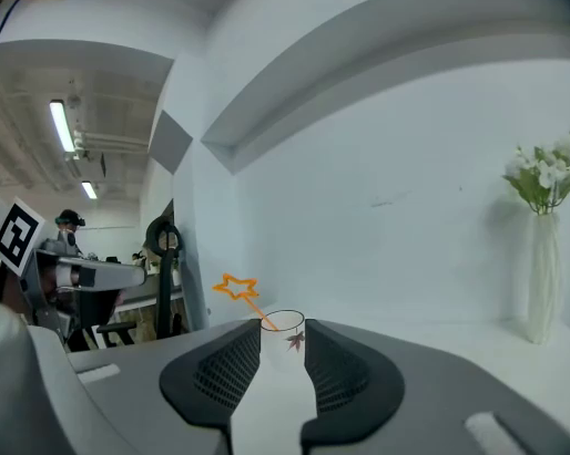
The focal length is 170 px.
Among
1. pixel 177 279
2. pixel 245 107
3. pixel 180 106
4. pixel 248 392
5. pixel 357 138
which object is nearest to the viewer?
pixel 248 392

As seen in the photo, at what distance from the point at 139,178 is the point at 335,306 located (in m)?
4.99

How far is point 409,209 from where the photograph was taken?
12.34 inches

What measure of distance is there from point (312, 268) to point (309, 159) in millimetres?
321

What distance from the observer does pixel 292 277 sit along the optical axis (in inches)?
20.97

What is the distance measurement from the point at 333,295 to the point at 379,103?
0.52 metres

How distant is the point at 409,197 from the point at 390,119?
19.2 centimetres

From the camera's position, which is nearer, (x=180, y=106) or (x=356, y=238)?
(x=356, y=238)

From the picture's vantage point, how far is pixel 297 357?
0.23 metres

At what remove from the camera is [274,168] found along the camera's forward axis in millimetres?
572

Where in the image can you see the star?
[238,287]

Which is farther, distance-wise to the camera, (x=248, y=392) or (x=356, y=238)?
(x=356, y=238)

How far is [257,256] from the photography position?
2.116 feet

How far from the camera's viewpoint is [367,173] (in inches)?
14.65

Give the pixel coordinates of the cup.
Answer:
(284,329)

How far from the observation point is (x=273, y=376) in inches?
8.53

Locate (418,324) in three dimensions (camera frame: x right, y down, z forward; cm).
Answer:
(30.5, 21.6, 28.4)

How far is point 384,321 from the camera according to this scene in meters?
0.34

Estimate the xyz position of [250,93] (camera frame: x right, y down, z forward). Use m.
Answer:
(-0.109, -0.433, 0.458)
